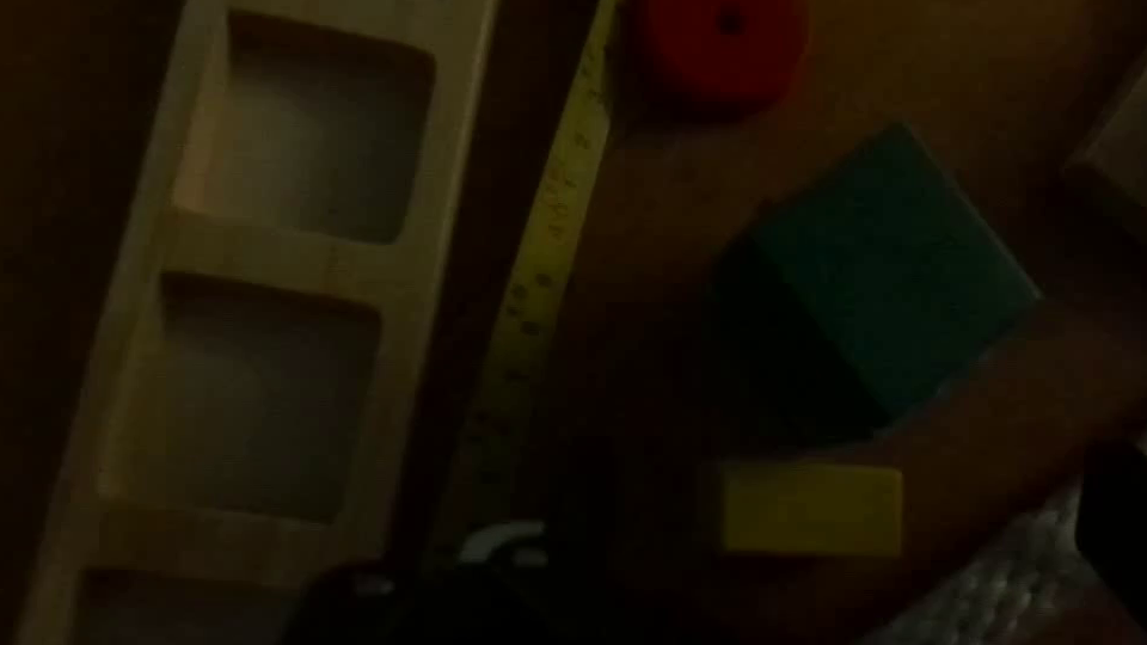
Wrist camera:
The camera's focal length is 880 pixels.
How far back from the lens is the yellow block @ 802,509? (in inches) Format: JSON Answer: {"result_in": 5.9}
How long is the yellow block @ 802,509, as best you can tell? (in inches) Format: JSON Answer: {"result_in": 1.3}
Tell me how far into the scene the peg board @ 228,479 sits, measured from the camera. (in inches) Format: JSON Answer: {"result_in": 6.2}
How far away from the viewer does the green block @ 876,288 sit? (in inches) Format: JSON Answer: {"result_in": 4.8}
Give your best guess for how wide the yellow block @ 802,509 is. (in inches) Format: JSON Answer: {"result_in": 0.6}
